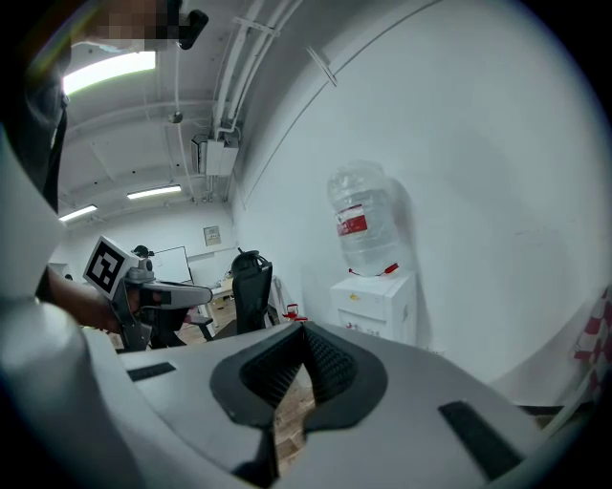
Which is closest to the camera between the spot at (407, 281) and the spot at (285, 298)? Answer in a sentence.
=> From the camera's viewpoint, the closer of the spot at (407, 281) and the spot at (285, 298) is the spot at (407, 281).
Which is closest to the camera between the spot at (232, 139) and the spot at (241, 286)? Answer in a sentence.
=> From the camera's viewpoint, the closer of the spot at (232, 139) and the spot at (241, 286) is the spot at (241, 286).
Which is closest to the camera between the spot at (197, 167) and the spot at (405, 255)? Answer in a sentence.
=> From the camera's viewpoint, the closer of the spot at (197, 167) and the spot at (405, 255) is the spot at (405, 255).
